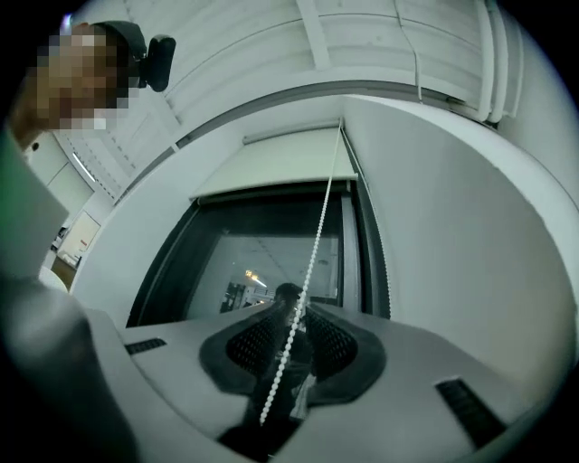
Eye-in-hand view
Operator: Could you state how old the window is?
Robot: The photograph cannot show that.
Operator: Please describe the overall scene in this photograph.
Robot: The photograph is a wide-angle, fisheye view of an indoor space with pale walls and a white ceiling. A dark window reflects the room, and a light-coloured covering hangs over its upper part. Parts of a gripper occupy the foreground, and a blurred-out area appears near the upper left corner.
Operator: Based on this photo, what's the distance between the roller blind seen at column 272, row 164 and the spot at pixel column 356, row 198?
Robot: 38.9 cm
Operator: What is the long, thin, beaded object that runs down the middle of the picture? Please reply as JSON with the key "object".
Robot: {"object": "beaded chain"}
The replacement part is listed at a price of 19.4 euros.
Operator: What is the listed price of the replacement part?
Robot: The listed price of the replacement part is 19.4 euros.
